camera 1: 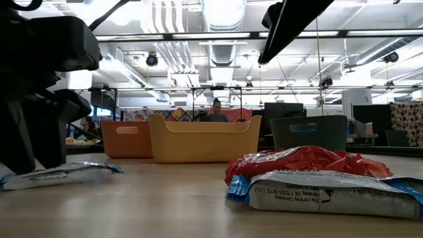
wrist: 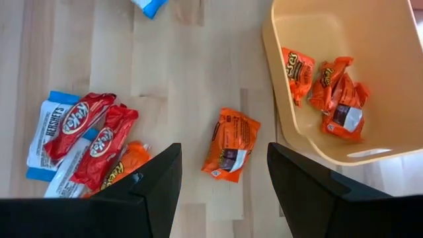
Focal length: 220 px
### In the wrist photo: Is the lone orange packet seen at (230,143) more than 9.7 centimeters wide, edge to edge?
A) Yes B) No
B

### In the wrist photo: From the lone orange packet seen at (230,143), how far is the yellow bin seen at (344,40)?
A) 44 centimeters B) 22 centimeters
B

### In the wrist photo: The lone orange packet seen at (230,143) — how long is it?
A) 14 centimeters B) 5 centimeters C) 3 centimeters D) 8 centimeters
D

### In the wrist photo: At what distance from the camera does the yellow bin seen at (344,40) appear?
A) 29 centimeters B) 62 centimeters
A

